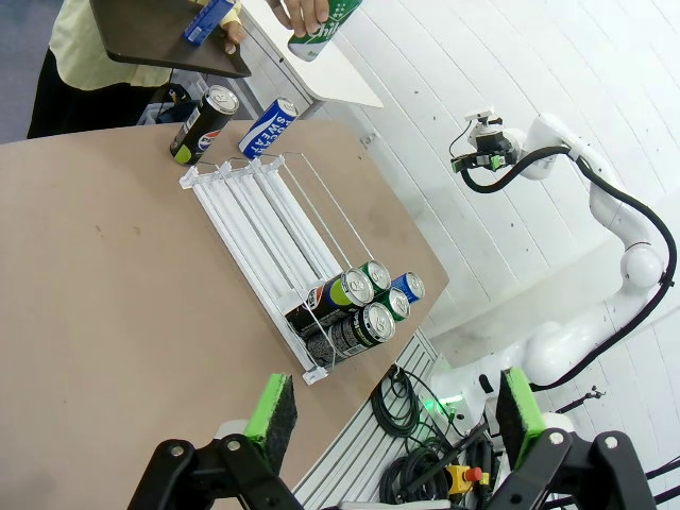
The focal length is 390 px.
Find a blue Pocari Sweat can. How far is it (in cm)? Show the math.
Location: (409, 282)
Edge pixels: (399, 276), (421, 298)
Apparent size = √((421 - 399)² + (298 - 276)²) = 31 px
True size ≈ 5.2 cm
Distance from the camera = focal length × true size / apparent size = 390 × 5.2 / 31 = 65.4 cm
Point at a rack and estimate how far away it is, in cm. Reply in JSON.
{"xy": [274, 243], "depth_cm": 64.7}
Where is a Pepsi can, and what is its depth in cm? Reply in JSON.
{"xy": [218, 105], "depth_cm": 51.2}
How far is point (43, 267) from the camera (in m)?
0.350
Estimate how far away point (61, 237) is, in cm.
38.3
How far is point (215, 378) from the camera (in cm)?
45.7
